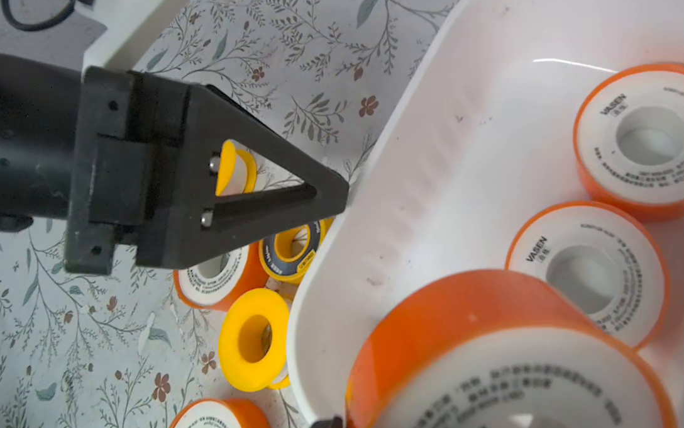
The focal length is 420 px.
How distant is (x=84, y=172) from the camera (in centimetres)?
15.5

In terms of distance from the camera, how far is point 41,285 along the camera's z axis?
1.519 ft

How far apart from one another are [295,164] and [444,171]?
0.11 meters

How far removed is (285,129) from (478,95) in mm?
165

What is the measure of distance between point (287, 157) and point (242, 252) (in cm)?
13.3

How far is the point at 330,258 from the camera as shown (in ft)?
0.73

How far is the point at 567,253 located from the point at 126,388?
341 mm

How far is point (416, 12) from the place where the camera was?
0.32 meters

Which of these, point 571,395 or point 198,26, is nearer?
point 571,395

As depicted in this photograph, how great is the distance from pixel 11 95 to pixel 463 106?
8.35 inches

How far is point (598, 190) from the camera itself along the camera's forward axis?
0.651 feet

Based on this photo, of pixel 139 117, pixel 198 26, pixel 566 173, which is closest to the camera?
pixel 139 117

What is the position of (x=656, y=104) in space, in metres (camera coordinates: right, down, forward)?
(0.158, -0.051, 0.192)

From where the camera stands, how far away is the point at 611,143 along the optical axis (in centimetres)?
19.7

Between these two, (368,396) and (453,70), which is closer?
(368,396)

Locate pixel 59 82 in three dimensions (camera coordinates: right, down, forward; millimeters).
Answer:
(-100, -45, 166)

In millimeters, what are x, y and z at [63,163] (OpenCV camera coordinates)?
(-98, -17, 166)

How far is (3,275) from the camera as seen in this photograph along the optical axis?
0.50 meters

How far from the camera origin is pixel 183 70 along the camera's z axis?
46.0 cm

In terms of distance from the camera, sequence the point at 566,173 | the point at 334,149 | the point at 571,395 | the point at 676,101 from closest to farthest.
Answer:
the point at 571,395 → the point at 676,101 → the point at 566,173 → the point at 334,149

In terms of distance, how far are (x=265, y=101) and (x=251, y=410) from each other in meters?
0.23

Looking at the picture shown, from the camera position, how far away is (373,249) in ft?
0.80

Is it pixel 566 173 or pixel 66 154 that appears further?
pixel 566 173
